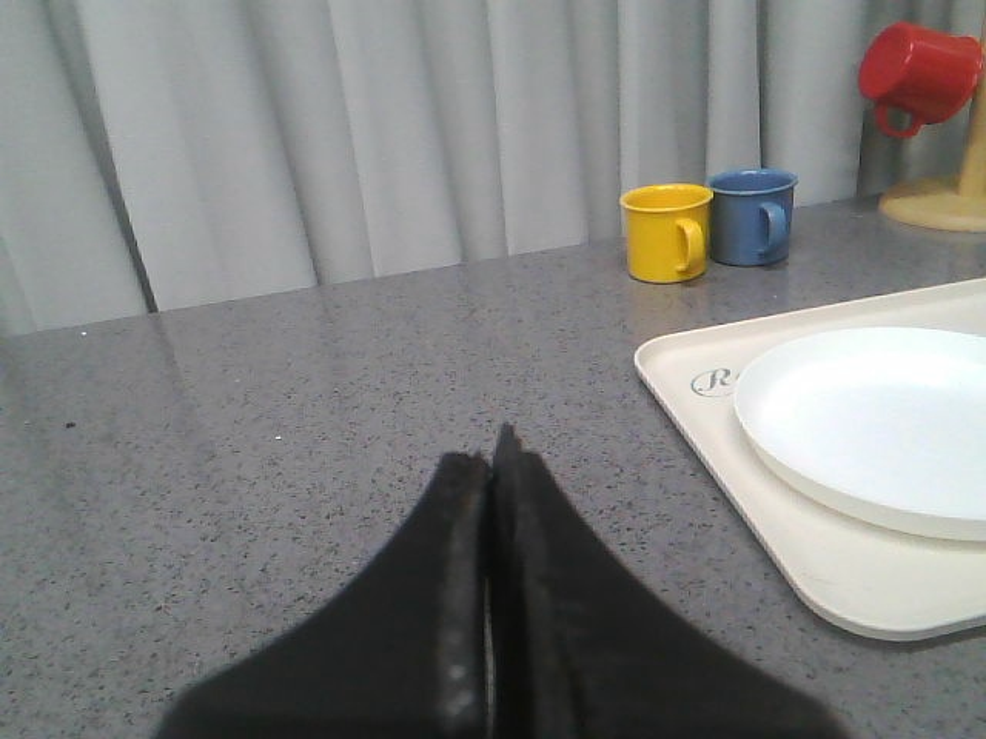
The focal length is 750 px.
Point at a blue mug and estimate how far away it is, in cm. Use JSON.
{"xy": [755, 199], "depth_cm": 62.5}
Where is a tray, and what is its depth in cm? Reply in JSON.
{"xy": [885, 584], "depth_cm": 31.6}
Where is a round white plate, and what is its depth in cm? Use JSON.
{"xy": [865, 416], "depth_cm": 42.1}
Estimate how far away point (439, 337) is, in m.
0.603
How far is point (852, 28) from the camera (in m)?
0.723
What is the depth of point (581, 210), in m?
0.761
